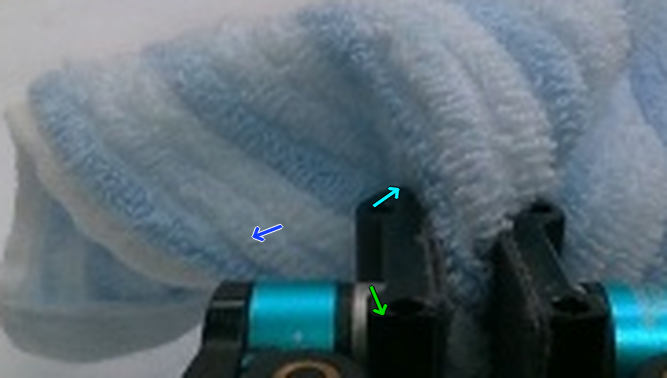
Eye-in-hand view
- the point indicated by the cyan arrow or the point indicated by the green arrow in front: the point indicated by the green arrow
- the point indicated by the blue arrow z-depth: 0.123 m
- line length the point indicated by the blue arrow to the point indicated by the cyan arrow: 0.027 m
